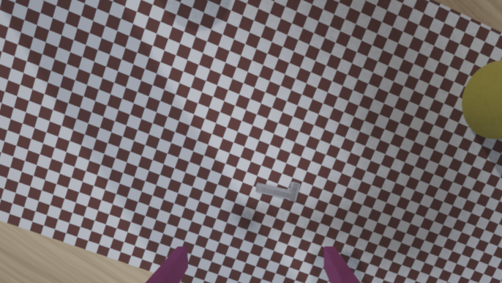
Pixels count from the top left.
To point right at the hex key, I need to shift 0.018 m to the right and 0.013 m up.
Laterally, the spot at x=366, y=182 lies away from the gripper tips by 0.098 m to the right.
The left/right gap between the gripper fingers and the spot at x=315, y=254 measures 0.053 m to the right.
